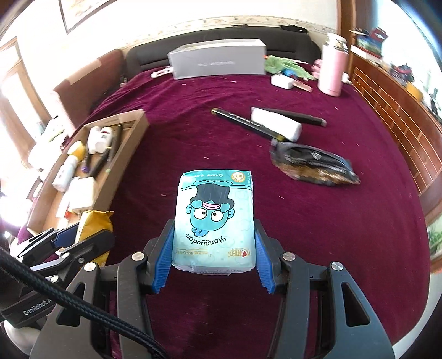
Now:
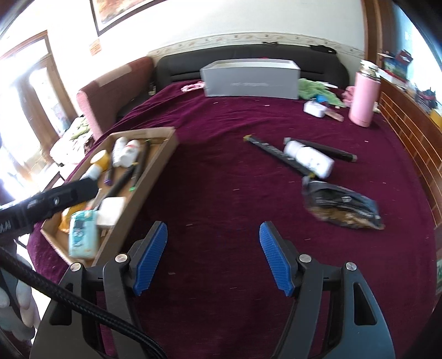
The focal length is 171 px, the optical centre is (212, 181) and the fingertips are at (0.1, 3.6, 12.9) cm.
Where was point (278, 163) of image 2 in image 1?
[246, 131]
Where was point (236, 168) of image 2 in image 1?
[205, 139]
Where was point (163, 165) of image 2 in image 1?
[136, 145]
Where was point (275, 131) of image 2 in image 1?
[242, 103]
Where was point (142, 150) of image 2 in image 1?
[115, 135]
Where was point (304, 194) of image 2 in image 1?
[273, 154]
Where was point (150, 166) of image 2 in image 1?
[122, 147]
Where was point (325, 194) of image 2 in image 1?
[294, 153]
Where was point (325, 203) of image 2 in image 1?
[295, 161]
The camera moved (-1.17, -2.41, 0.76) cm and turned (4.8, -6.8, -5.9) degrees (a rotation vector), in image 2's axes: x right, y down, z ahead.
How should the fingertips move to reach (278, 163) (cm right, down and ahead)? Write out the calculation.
Match in image 1: (246, 131)
Lens distortion: too large to triangulate
Depth by eye ≈ 25.8 cm
Right of the camera ≈ 10.7 cm
Down from the camera ≈ -2.8 cm
From the fingertips = (right, down, depth) - fingertips = (10.7, -2.8, 25.8) - (0.1, 3.6, 12.9) = (10.6, -6.4, 12.9) cm
Between the fingers? no
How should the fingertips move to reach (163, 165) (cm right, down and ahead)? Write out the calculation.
Match in image 1: (136, 145)
Lens distortion: too large to triangulate
Depth by eye ≈ 29.3 cm
Right of the camera ≈ -8.6 cm
Down from the camera ≈ -2.9 cm
From the fingertips = (right, down, depth) - fingertips = (-8.6, -2.9, 29.3) - (0.1, 3.6, 12.9) = (-8.7, -6.5, 16.4) cm
Between the fingers? no
